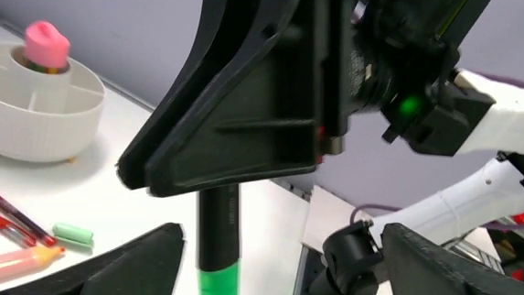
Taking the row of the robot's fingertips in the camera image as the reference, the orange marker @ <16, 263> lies below it.
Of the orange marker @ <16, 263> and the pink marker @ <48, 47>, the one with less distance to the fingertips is the orange marker.
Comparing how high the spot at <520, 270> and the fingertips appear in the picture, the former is lower.
